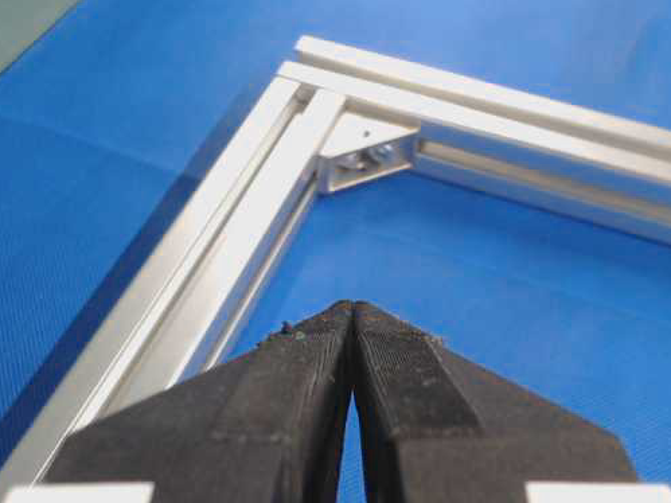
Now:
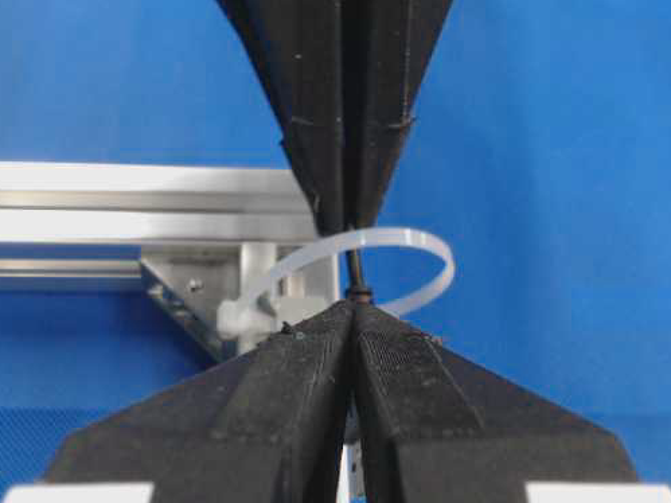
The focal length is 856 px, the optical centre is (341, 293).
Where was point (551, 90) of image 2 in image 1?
out of view
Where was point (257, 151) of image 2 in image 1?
out of view
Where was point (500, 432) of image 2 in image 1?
on the gripper
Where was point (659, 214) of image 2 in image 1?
out of view
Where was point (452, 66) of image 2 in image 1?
out of view
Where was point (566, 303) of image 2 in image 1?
out of view
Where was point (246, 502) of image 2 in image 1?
on the gripper
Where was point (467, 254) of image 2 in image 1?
out of view
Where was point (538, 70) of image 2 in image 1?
out of view
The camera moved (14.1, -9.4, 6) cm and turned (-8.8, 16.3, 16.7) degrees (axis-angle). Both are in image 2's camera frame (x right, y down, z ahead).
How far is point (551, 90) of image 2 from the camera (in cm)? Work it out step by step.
In image 1: out of view, so can't triangulate
Estimated depth ≈ 35.5 cm
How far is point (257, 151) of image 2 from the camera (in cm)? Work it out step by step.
In image 1: out of view, so can't triangulate
Estimated depth ≈ 32.0 cm
